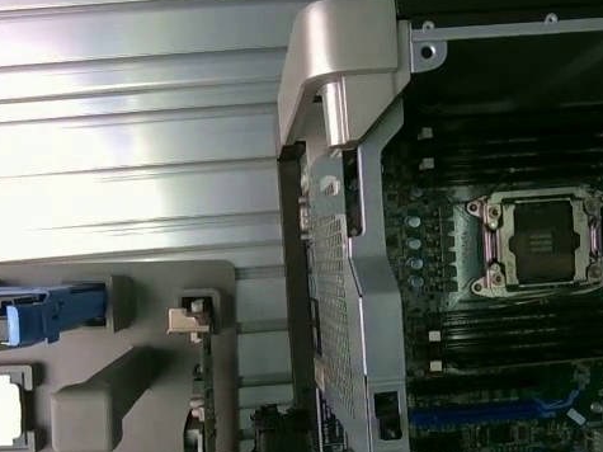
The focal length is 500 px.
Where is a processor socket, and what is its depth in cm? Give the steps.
Position in the image: (541, 235)
Opposite edges: (482, 246), (600, 238)
Span in pixels = √((600 − 482)² + (246 − 238)²) = 118 px
Physical span ≈ 8.3 cm
Distance from the camera = focal length × physical span ÷ span in pixels = 500 × 8.3 ÷ 118 = 35.2 cm
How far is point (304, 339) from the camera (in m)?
0.349
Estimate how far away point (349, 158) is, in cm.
21.2
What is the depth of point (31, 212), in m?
0.362
